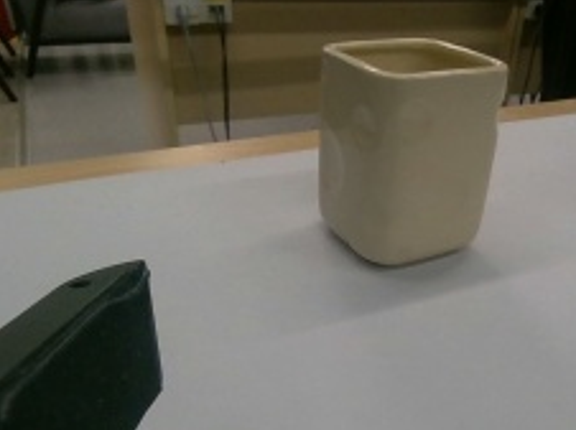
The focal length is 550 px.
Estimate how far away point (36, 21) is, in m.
3.105
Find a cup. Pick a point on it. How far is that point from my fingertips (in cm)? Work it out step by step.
Where the fingertips would meet: at (422, 306), depth ≈ 11.2 cm
Cup: at (411, 148), depth ≈ 26.9 cm
Forward = object depth - fingertip depth = 26.9 - 11.2 = 15.7 cm
Right of the fingertips ≈ 1.0 cm
Down from the fingertips ≈ -6.7 cm
Straight-line distance = √(forward² + right² + down²) = √(15.7² + 1.0² + (-6.7)²) = 17.1 cm
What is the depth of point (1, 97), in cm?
282.2
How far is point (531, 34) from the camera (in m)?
1.873
